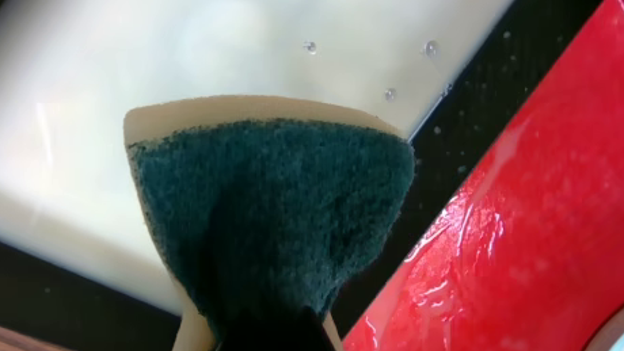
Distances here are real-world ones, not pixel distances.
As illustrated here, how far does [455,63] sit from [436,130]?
3.5cm

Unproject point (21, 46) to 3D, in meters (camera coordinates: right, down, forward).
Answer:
(-0.101, -0.045, 0.144)

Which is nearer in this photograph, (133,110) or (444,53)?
(133,110)

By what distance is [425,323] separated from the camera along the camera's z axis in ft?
0.925

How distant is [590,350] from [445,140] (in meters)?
0.271

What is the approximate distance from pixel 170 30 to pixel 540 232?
0.846 ft

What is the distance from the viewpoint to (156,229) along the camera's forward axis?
0.262 ft

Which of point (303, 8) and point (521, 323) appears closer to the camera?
point (303, 8)

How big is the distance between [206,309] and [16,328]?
104 millimetres

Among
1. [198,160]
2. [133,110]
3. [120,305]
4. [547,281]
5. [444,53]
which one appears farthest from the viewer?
[547,281]

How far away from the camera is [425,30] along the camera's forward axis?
0.207m

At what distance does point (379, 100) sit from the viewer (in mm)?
209

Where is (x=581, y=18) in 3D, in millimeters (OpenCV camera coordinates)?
(114, -67, 194)

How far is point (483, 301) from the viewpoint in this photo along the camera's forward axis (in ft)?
0.973

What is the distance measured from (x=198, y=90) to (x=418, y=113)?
10.7cm

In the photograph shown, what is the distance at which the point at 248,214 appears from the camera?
0.082 metres

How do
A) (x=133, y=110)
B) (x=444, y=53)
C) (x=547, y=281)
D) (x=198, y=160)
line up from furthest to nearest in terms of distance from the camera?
(x=547, y=281) → (x=444, y=53) → (x=133, y=110) → (x=198, y=160)

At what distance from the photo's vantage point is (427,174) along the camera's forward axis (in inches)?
8.19

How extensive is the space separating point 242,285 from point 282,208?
17 millimetres

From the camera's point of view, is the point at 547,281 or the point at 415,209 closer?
the point at 415,209

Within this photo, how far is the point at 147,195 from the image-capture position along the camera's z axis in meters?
0.079

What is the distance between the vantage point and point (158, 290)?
7.77 inches

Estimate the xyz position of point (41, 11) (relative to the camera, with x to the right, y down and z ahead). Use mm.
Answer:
(-93, -56, 144)
